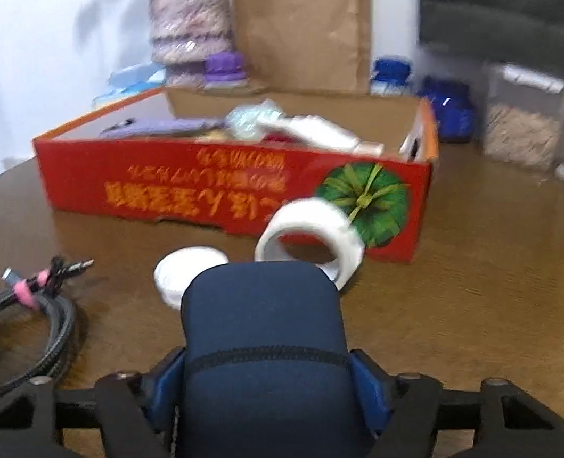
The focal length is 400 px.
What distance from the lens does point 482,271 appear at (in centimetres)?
24.3

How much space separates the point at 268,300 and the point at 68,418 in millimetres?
75

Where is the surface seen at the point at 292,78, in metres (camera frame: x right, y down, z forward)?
(0.016, -0.216, 0.538)

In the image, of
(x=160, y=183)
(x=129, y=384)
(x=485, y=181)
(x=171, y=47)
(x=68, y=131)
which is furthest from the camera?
(x=171, y=47)

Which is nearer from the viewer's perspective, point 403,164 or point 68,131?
point 403,164

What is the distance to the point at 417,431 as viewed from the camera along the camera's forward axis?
6.6 centimetres

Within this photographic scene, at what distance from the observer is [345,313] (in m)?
0.211

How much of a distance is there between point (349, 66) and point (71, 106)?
71.6cm

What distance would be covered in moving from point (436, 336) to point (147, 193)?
0.725 feet

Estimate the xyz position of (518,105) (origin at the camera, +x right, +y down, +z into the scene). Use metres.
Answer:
(0.289, -0.157, 0.406)

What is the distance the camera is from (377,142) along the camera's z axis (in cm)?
43.5

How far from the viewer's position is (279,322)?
12.4cm

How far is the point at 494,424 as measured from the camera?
0.064m

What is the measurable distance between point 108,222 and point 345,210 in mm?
191

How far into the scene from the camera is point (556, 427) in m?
0.058

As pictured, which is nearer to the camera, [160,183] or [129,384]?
[129,384]

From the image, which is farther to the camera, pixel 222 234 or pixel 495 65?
pixel 495 65

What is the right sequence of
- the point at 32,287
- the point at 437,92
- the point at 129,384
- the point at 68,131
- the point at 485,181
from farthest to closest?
the point at 437,92 → the point at 485,181 → the point at 68,131 → the point at 32,287 → the point at 129,384

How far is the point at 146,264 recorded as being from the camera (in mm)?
250

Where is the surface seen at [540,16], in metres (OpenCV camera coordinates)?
(0.297, -0.252, 0.333)

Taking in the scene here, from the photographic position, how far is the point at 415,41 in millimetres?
516

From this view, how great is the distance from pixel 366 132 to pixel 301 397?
377 millimetres

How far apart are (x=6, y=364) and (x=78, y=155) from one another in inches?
7.07
